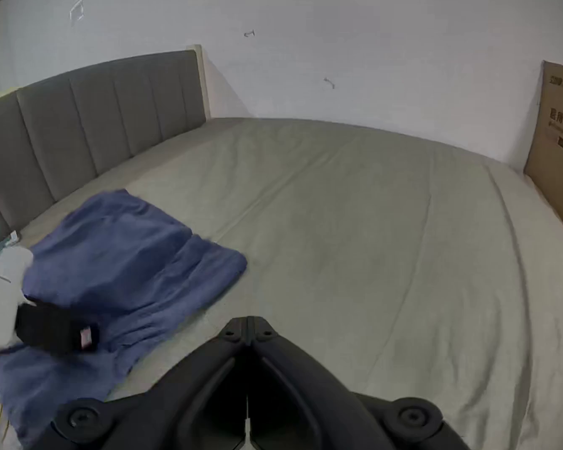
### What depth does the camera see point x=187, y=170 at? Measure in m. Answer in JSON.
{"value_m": 0.560}

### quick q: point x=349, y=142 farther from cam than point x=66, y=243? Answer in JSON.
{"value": true}

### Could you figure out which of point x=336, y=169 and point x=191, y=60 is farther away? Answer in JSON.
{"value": "point x=191, y=60"}

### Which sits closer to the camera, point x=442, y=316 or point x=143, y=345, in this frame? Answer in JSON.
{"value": "point x=143, y=345"}

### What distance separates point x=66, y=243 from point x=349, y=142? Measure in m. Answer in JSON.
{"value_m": 0.782}

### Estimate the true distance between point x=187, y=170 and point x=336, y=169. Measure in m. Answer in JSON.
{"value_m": 0.367}

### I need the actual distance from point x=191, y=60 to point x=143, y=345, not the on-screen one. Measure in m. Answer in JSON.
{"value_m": 1.103}

